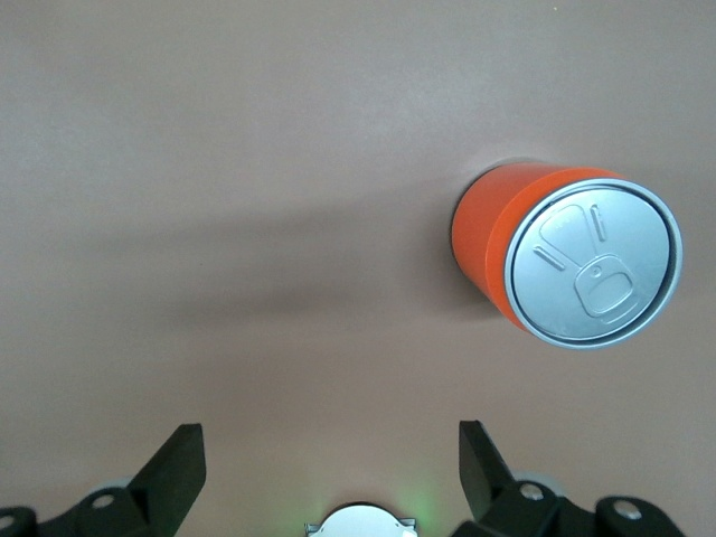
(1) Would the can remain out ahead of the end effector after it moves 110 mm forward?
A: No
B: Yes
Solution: B
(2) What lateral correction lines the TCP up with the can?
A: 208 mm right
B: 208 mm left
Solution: A
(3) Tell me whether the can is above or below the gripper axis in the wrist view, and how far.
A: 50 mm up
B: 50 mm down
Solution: A
